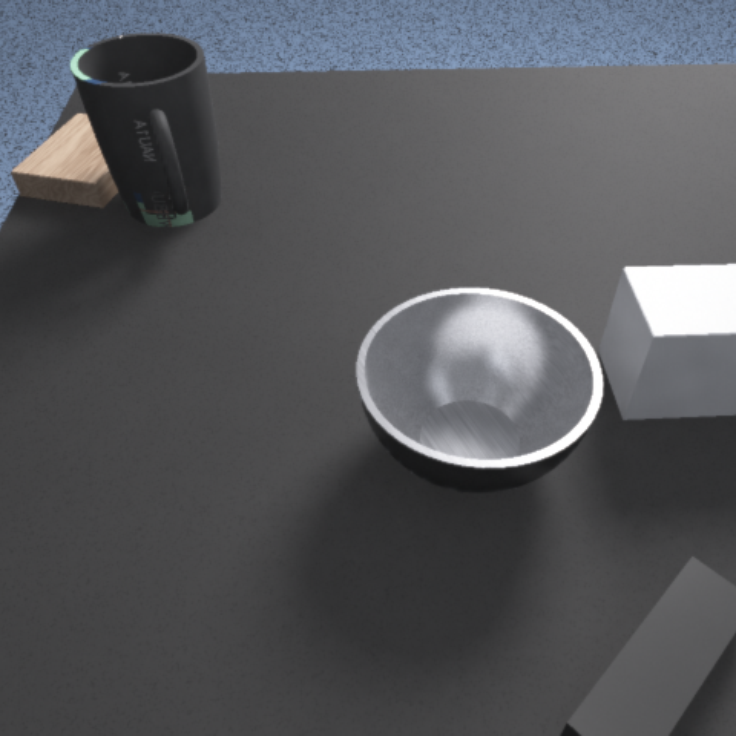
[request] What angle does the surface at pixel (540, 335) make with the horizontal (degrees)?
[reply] approximately 77°
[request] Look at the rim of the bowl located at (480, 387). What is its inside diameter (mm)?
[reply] approximately 107 millimeters
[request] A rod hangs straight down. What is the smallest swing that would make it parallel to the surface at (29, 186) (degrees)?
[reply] approximately 0°
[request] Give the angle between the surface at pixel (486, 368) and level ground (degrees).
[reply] approximately 51°
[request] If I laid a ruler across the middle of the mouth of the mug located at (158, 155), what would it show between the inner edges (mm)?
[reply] approximately 73 millimeters
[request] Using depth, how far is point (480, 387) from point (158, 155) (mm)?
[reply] approximately 257 millimeters
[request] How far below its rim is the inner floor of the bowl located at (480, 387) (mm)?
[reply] approximately 54 millimeters
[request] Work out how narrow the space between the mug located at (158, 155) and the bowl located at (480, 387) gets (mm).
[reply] approximately 179 millimeters
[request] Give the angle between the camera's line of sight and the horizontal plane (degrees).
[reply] approximately 46°
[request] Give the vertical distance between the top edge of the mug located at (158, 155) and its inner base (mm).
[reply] approximately 102 millimeters
